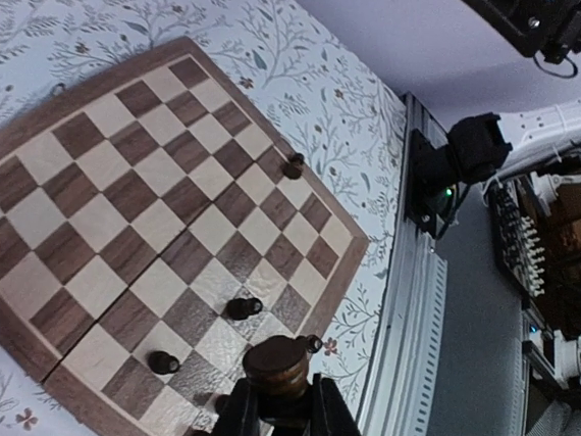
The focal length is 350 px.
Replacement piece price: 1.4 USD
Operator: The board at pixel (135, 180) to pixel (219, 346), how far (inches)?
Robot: Roughly 5.1 inches in a straight line.
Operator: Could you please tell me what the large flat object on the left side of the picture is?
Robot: It is a wooden chessboard with brown and cream squares.
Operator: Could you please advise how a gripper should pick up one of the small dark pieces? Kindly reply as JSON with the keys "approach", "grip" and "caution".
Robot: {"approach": "come down from directly above the piece", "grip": "close gently around its narrow body", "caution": "avoid knocking over the neighbouring pieces"}
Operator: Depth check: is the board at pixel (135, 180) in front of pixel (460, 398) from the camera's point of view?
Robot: Yes.
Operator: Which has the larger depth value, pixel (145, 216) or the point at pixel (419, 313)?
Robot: The point at pixel (419, 313) sits farther back.
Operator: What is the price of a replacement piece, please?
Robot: 1.4 USD
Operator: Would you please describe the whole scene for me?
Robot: A wooden chessboard with brown and cream squares lies on a white surface decorated with a floral and leafy pattern, with a few small dark pieces on it. Black gripper fingers at the bottom hold a dark brown, glossy object. On the right are a metal rail, black equipment with a green light, and some cables.
